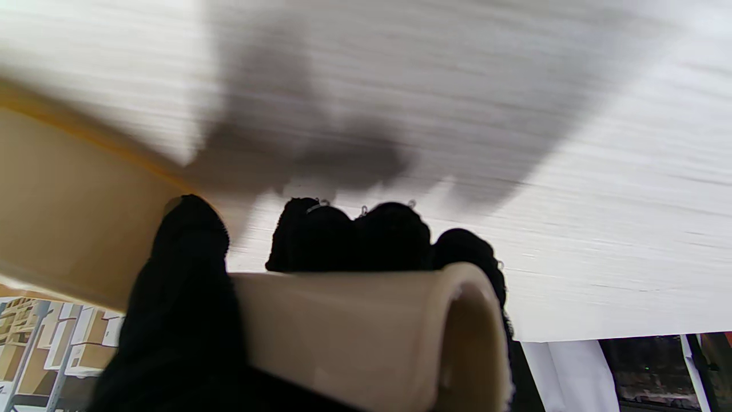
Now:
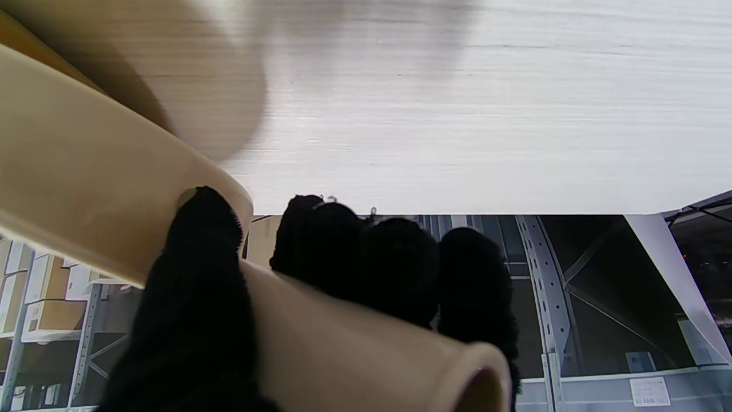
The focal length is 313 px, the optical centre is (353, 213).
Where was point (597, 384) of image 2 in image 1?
out of view
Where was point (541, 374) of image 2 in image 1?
out of view
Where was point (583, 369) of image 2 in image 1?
out of view
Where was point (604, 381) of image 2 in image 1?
out of view
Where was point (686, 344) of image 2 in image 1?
out of view
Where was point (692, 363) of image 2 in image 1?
out of view
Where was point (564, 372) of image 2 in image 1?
out of view
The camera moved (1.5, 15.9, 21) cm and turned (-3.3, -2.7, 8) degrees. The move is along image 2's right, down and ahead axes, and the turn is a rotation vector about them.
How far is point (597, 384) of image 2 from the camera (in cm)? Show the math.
In image 1: out of view, so can't triangulate
Estimated depth ≈ 38.2 cm
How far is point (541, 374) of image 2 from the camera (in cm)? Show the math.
In image 1: out of view, so can't triangulate
Estimated depth ≈ 38.9 cm
